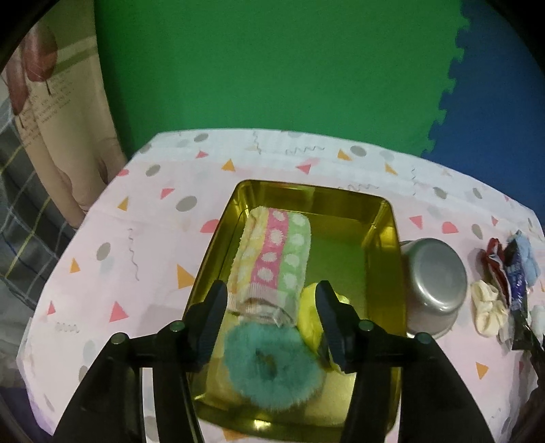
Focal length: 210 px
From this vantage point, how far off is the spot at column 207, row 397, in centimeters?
It's 14.0cm away.

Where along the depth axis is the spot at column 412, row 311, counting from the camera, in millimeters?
It's roughly 160mm from the lens.

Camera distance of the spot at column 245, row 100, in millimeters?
Roughly 355mm from the viewpoint.

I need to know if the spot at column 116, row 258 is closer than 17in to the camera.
yes

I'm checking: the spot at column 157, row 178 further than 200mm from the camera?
yes

